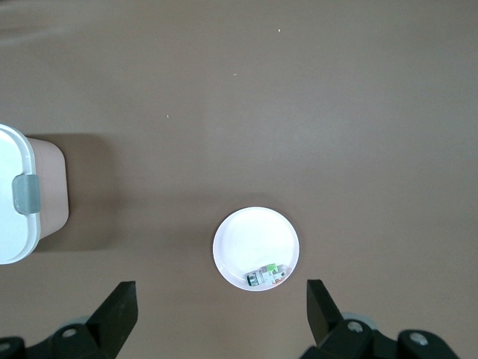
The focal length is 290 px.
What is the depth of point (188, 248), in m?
0.639
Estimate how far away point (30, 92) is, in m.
0.617
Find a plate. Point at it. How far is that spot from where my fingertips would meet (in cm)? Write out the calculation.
Where the fingertips would meet: at (221, 286), depth ≈ 16.4 cm
Plate: at (256, 237), depth ≈ 63.1 cm
Forward = object depth − fingertip depth = 63.1 − 16.4 = 46.7 cm
Right of the fingertips ≈ 4.6 cm
Down from the fingertips ≈ 6.4 cm
Straight-line distance = √(forward² + right² + down²) = √(46.7² + 4.6² + 6.4²) = 47.4 cm
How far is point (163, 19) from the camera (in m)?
0.601
